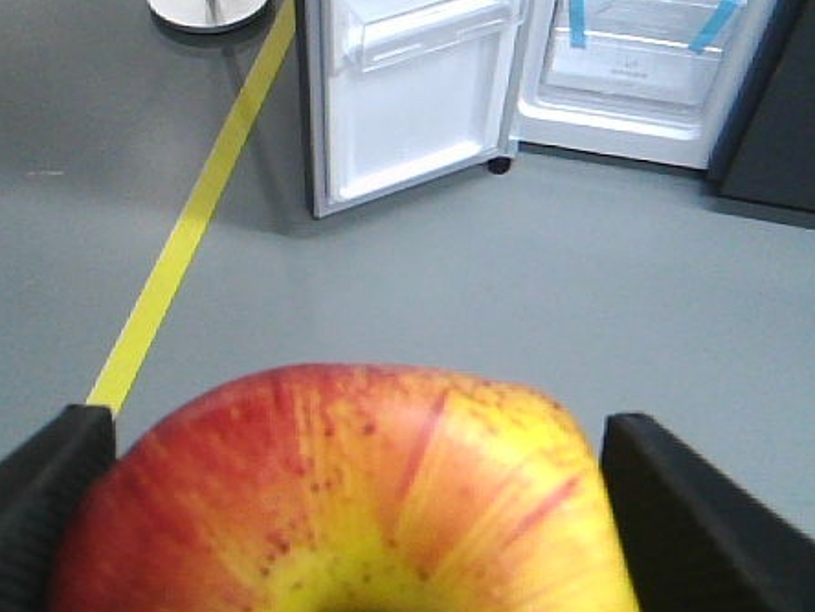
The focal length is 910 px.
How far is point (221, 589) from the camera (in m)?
0.090
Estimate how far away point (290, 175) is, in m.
1.697
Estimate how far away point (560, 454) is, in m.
0.099
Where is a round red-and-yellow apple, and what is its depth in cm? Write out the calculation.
Location: (331, 543)
Edge pixels: (65, 541), (617, 541)
Apparent span = 617 - 65 = 552 px
Physical span ≈ 5.8 cm
Depth = focal length * physical span / apparent span = 910 * 5.8 / 552 = 9.6 cm
